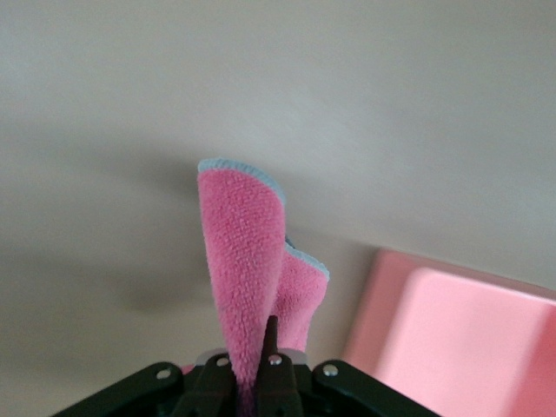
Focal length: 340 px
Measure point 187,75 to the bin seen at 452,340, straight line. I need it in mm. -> approx 432 mm
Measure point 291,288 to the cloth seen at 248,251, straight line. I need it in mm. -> approx 55 mm
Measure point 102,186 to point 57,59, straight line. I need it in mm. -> approx 131 mm
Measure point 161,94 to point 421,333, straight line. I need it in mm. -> approx 402 mm
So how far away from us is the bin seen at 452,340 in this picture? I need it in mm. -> The bin seen at 452,340 sits about 409 mm away.
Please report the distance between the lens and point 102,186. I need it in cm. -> It's 35.4 cm away.
